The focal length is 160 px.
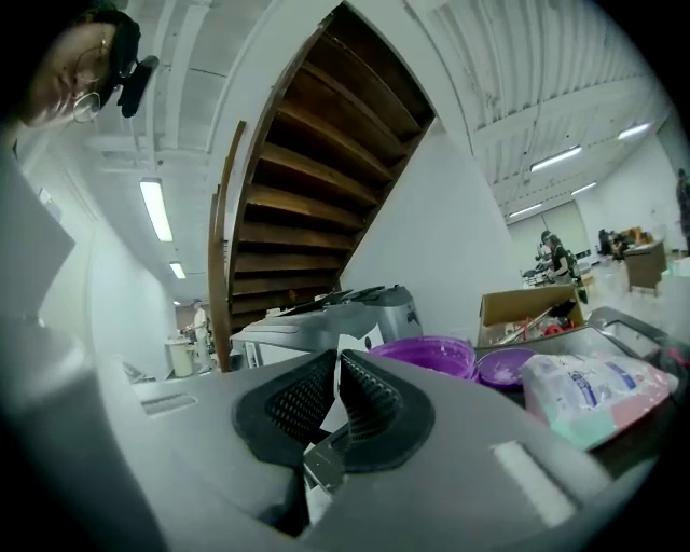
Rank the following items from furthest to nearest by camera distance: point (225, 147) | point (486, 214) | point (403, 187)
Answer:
point (403, 187) → point (486, 214) → point (225, 147)

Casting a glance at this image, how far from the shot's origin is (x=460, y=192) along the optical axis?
1.145 meters

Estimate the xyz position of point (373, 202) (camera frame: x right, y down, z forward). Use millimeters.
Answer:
(306, -677, 1495)

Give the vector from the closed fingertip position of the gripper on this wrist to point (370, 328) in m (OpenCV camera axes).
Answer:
(0.121, 0.175, 0.526)

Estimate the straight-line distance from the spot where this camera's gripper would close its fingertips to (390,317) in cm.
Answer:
98.0

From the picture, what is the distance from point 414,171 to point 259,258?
1.619 meters

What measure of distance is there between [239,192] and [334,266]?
4.128 feet

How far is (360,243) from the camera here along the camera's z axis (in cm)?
175.0

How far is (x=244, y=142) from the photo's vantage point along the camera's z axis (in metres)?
0.885

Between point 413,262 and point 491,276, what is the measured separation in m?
0.682

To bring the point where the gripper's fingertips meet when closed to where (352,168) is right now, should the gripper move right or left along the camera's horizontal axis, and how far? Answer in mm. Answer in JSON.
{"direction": "right", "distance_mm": 90}

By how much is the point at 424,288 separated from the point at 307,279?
1215 millimetres

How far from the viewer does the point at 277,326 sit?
54.3 centimetres

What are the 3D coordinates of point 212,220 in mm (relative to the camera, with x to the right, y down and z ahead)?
(-1235, -493, 1288)

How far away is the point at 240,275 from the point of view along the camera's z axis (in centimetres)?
132.1

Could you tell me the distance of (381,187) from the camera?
1521 millimetres

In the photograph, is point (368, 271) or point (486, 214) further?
point (368, 271)

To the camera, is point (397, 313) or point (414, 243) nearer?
point (397, 313)

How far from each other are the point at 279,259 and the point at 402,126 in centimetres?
164.3

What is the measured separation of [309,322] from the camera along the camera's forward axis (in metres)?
0.502

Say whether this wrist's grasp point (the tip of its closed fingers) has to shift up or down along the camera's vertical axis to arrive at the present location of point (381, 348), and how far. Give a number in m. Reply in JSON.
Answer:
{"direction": "down", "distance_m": 0.062}

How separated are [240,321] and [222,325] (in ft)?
0.948

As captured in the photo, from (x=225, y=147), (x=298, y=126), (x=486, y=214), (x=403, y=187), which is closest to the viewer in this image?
(x=298, y=126)

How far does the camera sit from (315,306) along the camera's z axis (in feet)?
2.095

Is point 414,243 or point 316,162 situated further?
point 414,243

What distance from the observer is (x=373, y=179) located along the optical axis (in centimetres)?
138.9

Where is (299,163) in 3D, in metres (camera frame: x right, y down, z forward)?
(-0.276, -0.702, 0.924)
